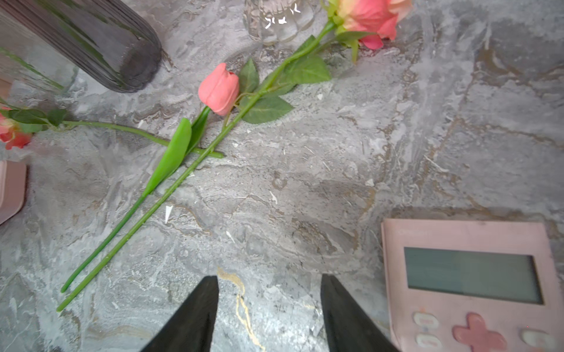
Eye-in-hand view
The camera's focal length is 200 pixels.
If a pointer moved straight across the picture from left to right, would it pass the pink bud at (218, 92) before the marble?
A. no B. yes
B. yes
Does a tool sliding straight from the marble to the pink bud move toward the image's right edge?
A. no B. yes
A. no
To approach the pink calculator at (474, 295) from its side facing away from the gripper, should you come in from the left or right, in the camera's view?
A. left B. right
B. right
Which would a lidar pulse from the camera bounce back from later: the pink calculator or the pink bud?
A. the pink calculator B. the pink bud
B. the pink bud
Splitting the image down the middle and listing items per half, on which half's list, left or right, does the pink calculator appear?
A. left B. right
B. right
